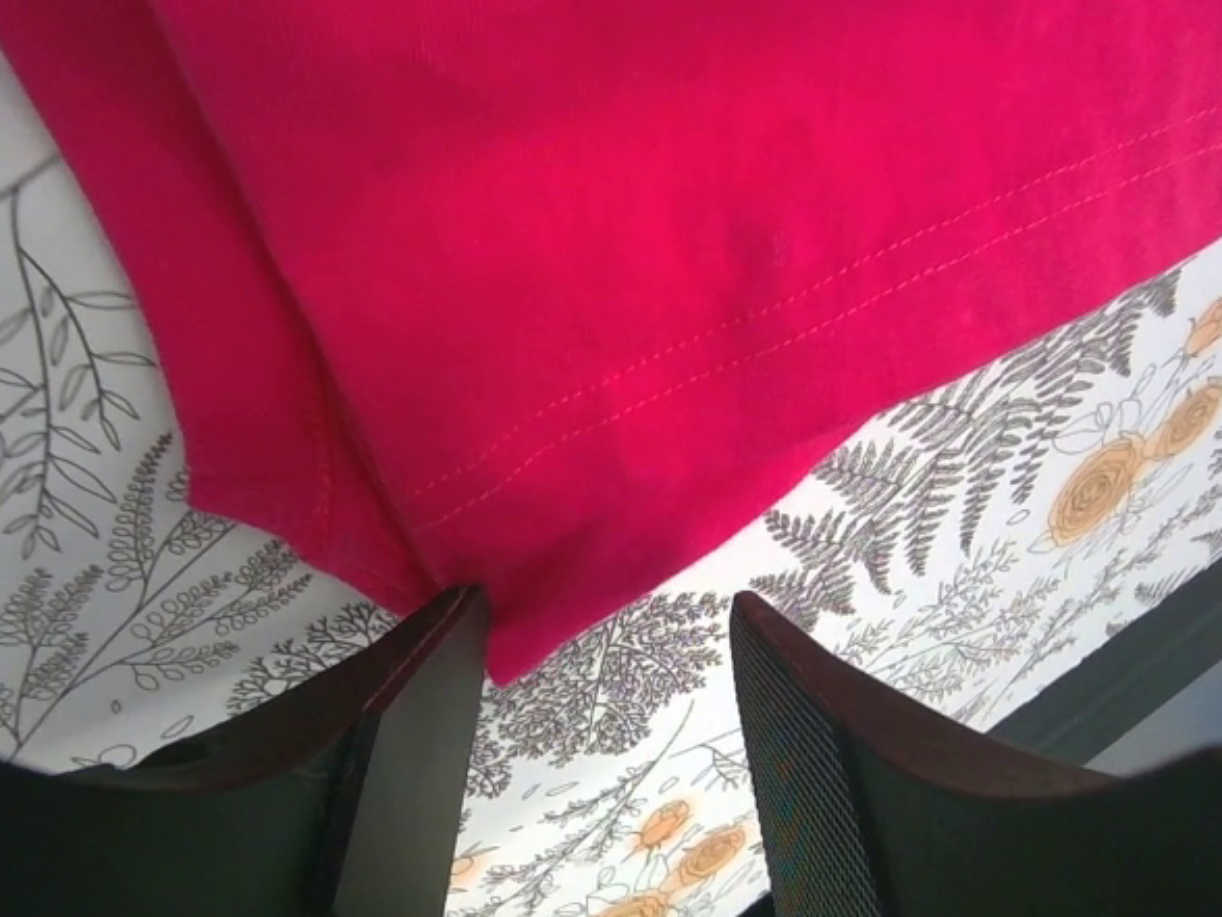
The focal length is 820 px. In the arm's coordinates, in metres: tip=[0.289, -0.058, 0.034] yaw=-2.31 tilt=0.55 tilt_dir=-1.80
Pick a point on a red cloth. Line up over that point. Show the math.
Red cloth: pixel (522, 290)
Spot straight below the gripper: (589, 589)
Offset right in the image: about -0.007 m
Offset up in the image: about 0.057 m
Image right, in the arm's axes = (cos(yaw), sin(yaw)) = (cos(-2.31), sin(-2.31)) = (-0.674, -0.739)
Image up, in the arm's axes = (-sin(yaw), cos(yaw)) = (0.739, -0.674)
Move = offset right * image right + offset up * image up = -0.007 * (-0.674, -0.739) + 0.057 * (0.739, -0.674) = (0.047, -0.033) m
New position = tip + move = (0.289, -0.058) + (0.047, -0.033) = (0.336, -0.091) m
Length of the move = sqrt(0.047^2 + (-0.033)^2) = 0.057 m
Lined up before moving (within 0.02 m)? 0.057 >= 0.02, so no
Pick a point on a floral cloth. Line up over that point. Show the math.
Floral cloth: pixel (1011, 514)
Spot straight below the gripper: (589, 589)
Offset right in the image: about 0.148 m
Offset up in the image: about -0.042 m (as if seen from straight overhead; perspective puts the point's pixel above the landing spot)
Image right, in the arm's axes = (cos(yaw), sin(yaw)) = (cos(-2.31), sin(-2.31)) = (-0.674, -0.739)
Image up, in the arm's axes = (-sin(yaw), cos(yaw)) = (0.739, -0.674)
Move = offset right * image right + offset up * image up = 0.148 * (-0.674, -0.739) + (-0.042) * (0.739, -0.674) = (-0.131, -0.081) m
New position = tip + move = (0.289, -0.058) + (-0.131, -0.081) = (0.158, -0.139) m
Length of the move = sqrt((-0.131)^2 + (-0.081)^2) = 0.154 m
Lined up before moving (within 0.02 m)? 0.154 >= 0.02, so no
